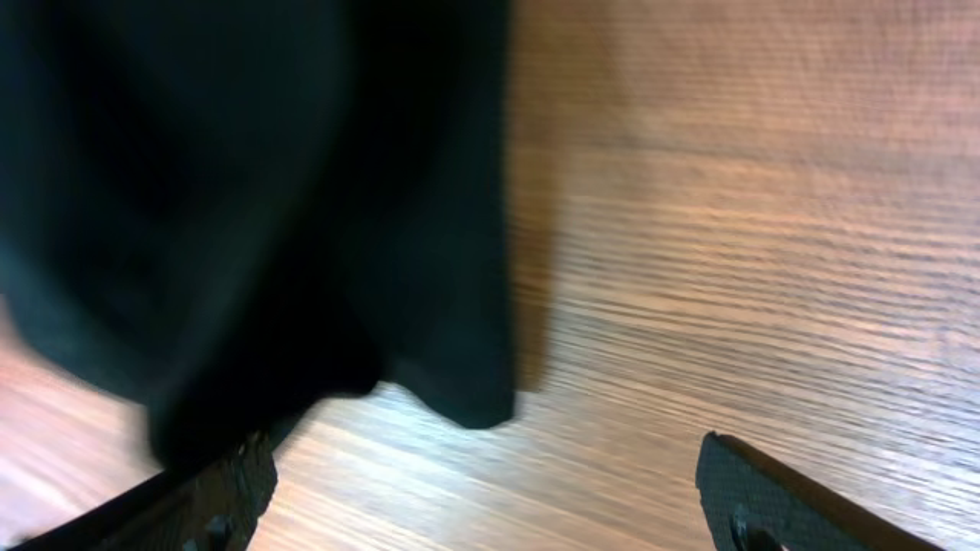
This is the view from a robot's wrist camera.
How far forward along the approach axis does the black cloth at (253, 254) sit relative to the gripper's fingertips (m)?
0.105m.
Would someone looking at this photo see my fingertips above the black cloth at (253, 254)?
No.
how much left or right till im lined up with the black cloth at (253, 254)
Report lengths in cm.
9.0cm left.
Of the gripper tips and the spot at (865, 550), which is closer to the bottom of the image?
The spot at (865, 550).
